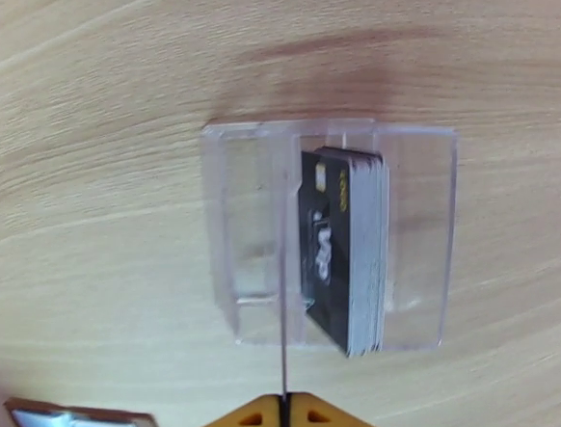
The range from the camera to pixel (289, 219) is 229 mm.
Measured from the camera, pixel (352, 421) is 75 mm away.
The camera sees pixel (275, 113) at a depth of 215 mm.
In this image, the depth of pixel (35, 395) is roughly 268 mm.
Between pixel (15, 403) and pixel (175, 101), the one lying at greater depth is pixel (15, 403).
